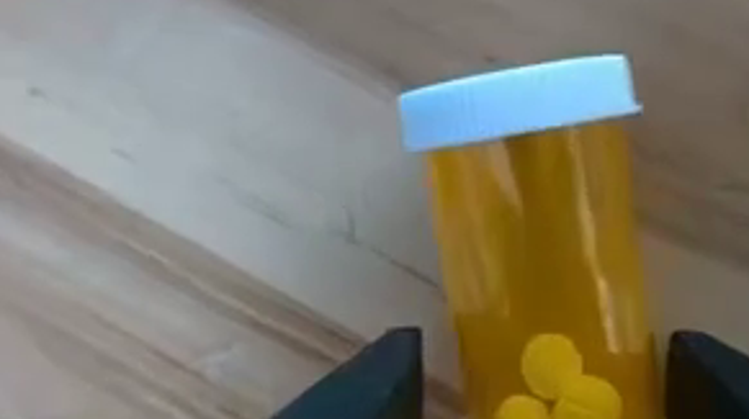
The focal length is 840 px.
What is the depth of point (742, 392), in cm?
8.5
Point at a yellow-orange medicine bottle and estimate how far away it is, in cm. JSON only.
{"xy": [516, 129], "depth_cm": 8.8}
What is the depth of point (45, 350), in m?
0.124
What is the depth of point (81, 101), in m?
0.119
